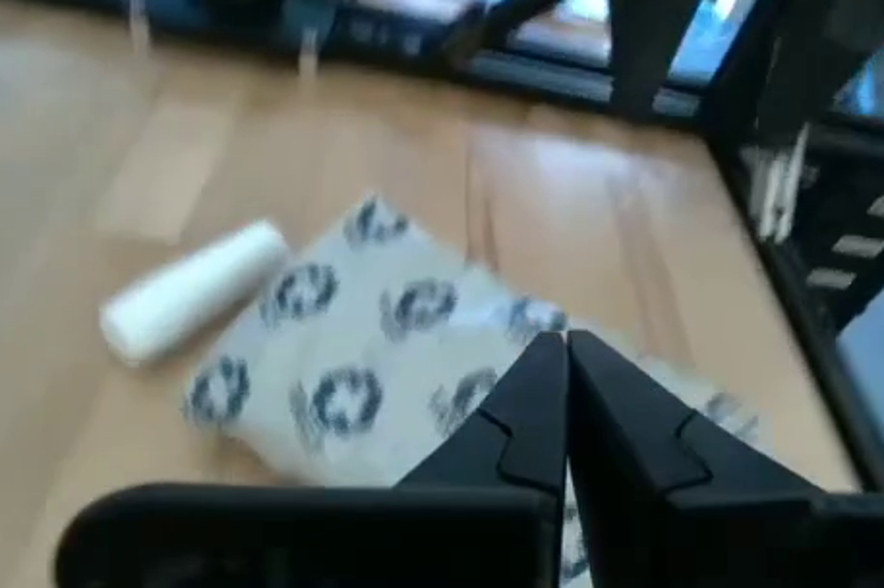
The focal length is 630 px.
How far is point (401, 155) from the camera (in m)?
0.397
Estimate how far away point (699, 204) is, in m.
0.444
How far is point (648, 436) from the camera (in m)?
0.068
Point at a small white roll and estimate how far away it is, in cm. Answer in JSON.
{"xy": [167, 304], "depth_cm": 25.5}
